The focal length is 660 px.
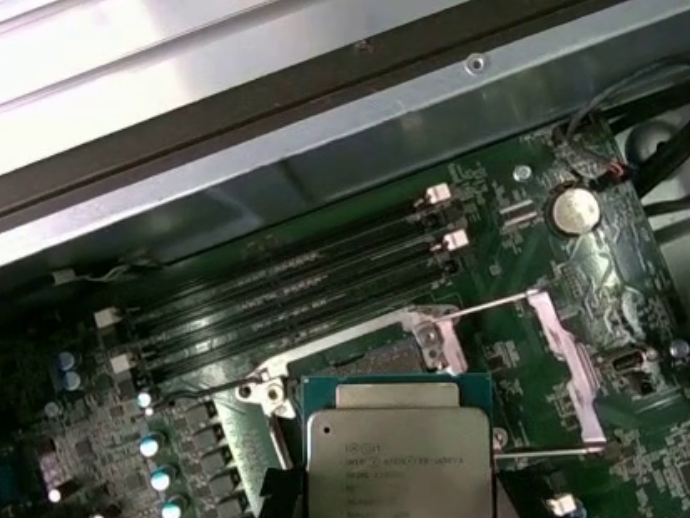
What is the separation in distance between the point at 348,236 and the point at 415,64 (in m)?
0.15

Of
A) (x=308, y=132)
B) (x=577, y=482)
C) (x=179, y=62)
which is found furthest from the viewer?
(x=179, y=62)

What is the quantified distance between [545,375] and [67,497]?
0.21 metres

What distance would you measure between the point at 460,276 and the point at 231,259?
0.10 metres

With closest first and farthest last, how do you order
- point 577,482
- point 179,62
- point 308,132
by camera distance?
point 308,132 → point 577,482 → point 179,62

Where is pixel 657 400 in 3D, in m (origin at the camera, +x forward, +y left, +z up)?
(0.281, -0.134, -0.060)

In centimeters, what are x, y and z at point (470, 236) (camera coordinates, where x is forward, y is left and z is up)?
(28.7, -5.5, 1.0)

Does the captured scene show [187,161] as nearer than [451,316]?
Yes

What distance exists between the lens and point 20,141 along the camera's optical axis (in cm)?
31.8

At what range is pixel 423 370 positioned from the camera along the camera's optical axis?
28.2 centimetres

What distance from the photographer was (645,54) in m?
0.22

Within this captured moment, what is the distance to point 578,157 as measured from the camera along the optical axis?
28.7cm

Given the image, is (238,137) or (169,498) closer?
(238,137)

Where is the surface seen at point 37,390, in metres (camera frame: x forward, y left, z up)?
(0.294, 0.135, -0.057)

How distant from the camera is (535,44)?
140 mm

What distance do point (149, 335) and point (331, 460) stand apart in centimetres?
16.1

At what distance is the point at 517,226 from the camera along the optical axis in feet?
0.94

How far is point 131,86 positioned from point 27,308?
0.12m

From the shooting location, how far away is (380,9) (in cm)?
31.2

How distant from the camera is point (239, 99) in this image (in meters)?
0.14

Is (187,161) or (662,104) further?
(662,104)

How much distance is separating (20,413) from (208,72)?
17.6 centimetres

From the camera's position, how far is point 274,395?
284 mm
